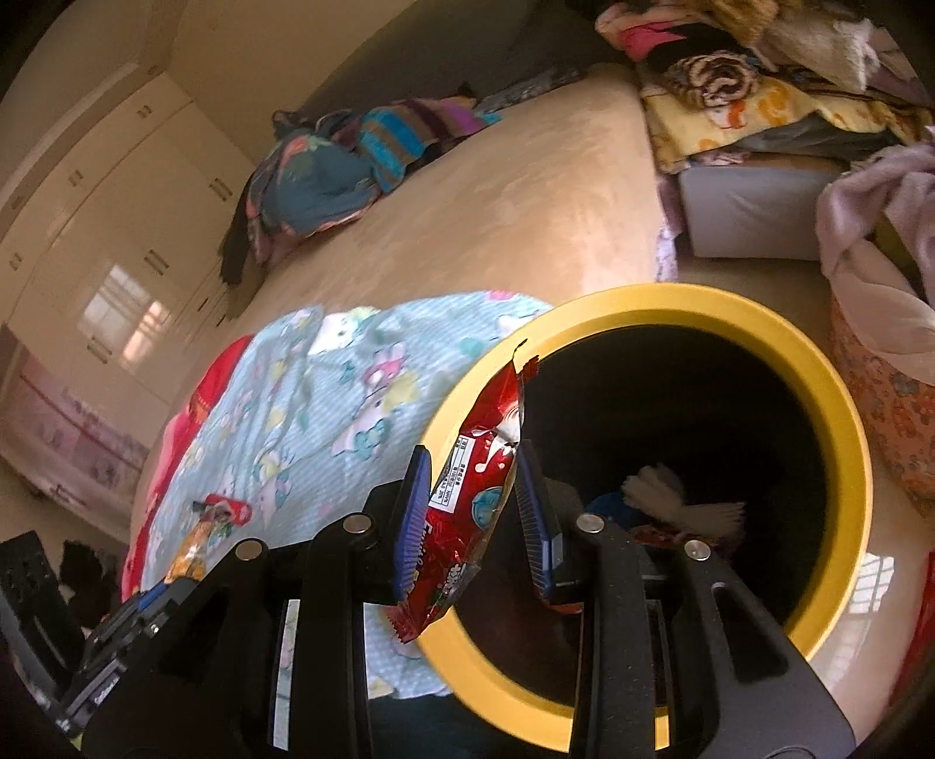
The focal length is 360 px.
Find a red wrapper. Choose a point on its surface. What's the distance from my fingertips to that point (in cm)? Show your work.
Where the fingertips would meet: at (470, 471), depth ≈ 12.9 cm
Red wrapper: at (472, 488), depth ≈ 10.7 cm
Ahead = object depth - fingertip depth = 10.7 - 12.9 = -2.2 cm
Right of the fingertips ≈ 0.0 cm
Down from the fingertips ≈ 0.0 cm
Straight-line distance = sqrt(ahead^2 + right^2 + down^2) = sqrt((-2.2)^2 + 0.0^2 + 0.0^2) = 2.2 cm
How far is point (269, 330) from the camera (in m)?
0.625
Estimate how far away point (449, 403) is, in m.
0.246
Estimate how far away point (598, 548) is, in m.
0.067
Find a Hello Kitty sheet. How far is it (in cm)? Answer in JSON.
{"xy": [322, 412], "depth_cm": 35.0}
